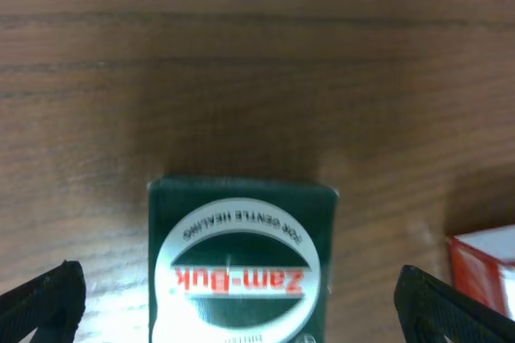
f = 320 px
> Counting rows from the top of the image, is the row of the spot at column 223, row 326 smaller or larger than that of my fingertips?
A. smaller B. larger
B
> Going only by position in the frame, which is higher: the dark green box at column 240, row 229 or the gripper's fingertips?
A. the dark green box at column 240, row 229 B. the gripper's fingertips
A
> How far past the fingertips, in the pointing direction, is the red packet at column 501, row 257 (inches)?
0.7 inches
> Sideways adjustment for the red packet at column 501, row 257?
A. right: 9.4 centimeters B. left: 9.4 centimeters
A
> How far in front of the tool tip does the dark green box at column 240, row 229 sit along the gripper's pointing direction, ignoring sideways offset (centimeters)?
1.3 centimeters
